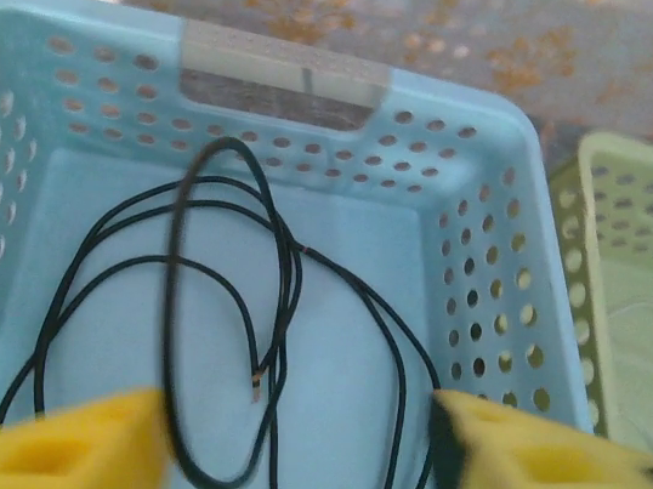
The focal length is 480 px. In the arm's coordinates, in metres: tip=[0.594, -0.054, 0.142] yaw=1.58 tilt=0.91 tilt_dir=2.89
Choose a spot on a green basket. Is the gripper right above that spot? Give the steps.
Green basket: pixel (619, 195)
Where the gripper would land: (212, 433)
Offset right in the image ≈ 0.180 m
Offset up in the image ≈ 0.104 m
Image right, in the arm's axes = (cos(yaw), sin(yaw)) = (cos(1.58), sin(1.58)) = (-0.009, 1.000)
Image up, in the arm's axes = (-sin(yaw), cos(yaw)) = (-1.000, -0.009)
Move = offset right × image right + offset up × image up = 0.180 × (-0.009, 1.000) + 0.104 × (-1.000, -0.009) = (-0.106, 0.179) m
Target = tip + move = (0.594, -0.054) + (-0.106, 0.179) = (0.488, 0.125) m
Distance to move = √((-0.106)² + 0.179²) = 0.208 m
Lined up (within 0.02 m)? 0.208 ≥ 0.02, so no
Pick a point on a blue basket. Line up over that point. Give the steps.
Blue basket: pixel (56, 117)
Where the gripper would land: (212, 433)
Offset right in the image ≈ -0.077 m
Offset up in the image ≈ 0.121 m
Image right, in the arm's axes = (cos(yaw), sin(yaw)) = (cos(1.58), sin(1.58)) = (-0.009, 1.000)
Image up, in the arm's axes = (-sin(yaw), cos(yaw)) = (-1.000, -0.009)
Move = offset right × image right + offset up × image up = -0.077 × (-0.009, 1.000) + 0.121 × (-1.000, -0.009) = (-0.120, -0.078) m
Target = tip + move = (0.594, -0.054) + (-0.120, -0.078) = (0.474, -0.132) m
Distance to move = √((-0.120)² + (-0.078)²) = 0.143 m
Lined up already (within 0.02 m)? 0.143 ≥ 0.02, so no
